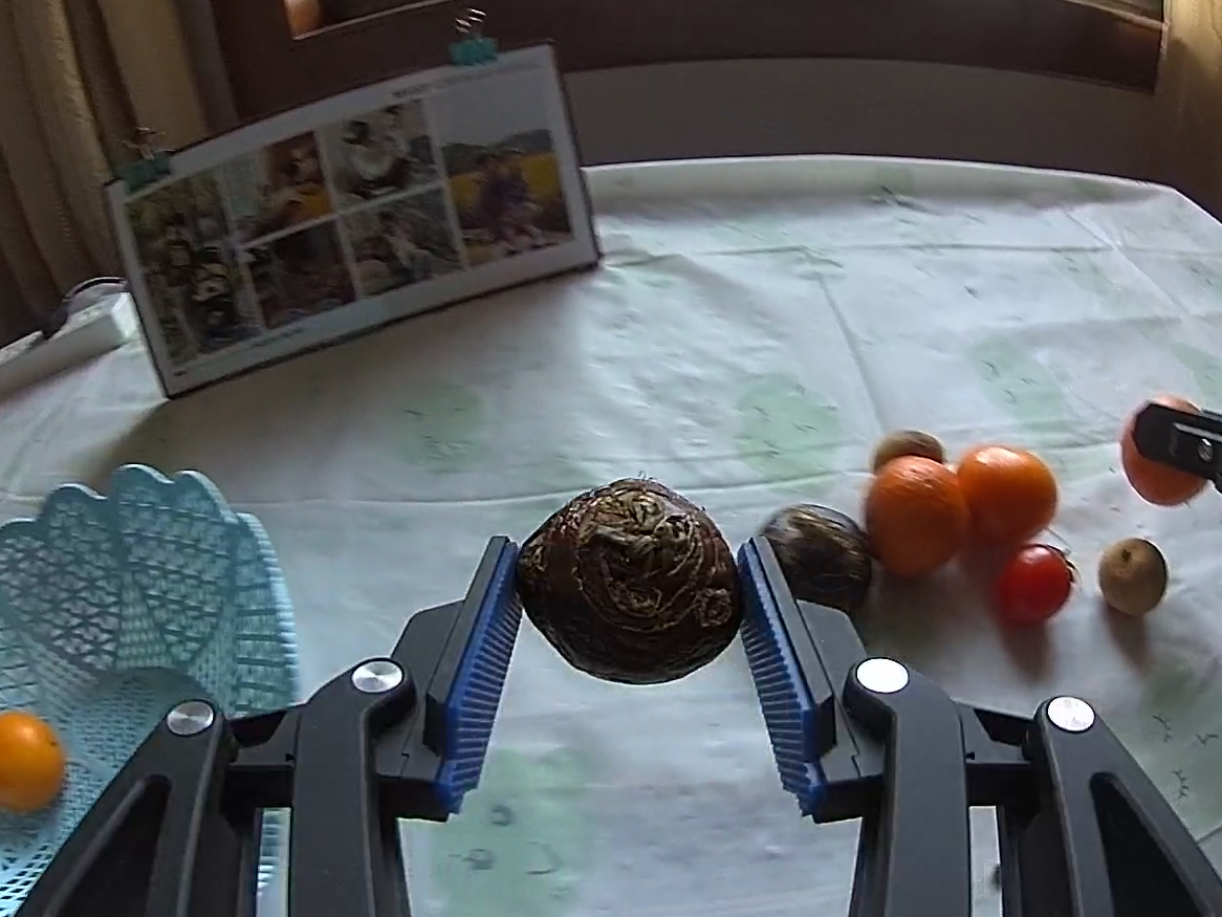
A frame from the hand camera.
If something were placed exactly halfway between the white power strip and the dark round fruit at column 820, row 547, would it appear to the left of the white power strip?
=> no
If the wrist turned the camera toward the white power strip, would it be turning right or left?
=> left
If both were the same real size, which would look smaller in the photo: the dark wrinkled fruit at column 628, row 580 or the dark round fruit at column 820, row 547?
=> the dark round fruit
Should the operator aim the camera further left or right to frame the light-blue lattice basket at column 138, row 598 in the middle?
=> left
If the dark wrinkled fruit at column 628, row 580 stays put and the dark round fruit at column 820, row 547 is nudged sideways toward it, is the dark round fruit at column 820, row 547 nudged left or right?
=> left
